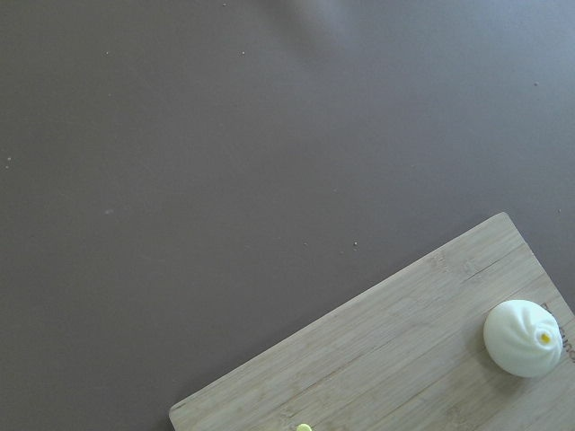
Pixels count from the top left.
hey which is further back, the point at [325, 395] or the point at [314, 17]
=> the point at [314, 17]
What's the length of the vector from the point at [404, 153] to the point at [325, 395]?
=> 9.0 inches
Where along the depth axis is the point at [132, 324], counting from the camera?
=> 12.6 inches
Tell me the distance between the camera and the point at [404, 153].
=> 15.8 inches
Work out how far the point at [320, 168] is from the camera's viewpoint.
=> 15.1 inches
The point at [183, 120]: less than 6 inches from camera? (Y/N)
=> N
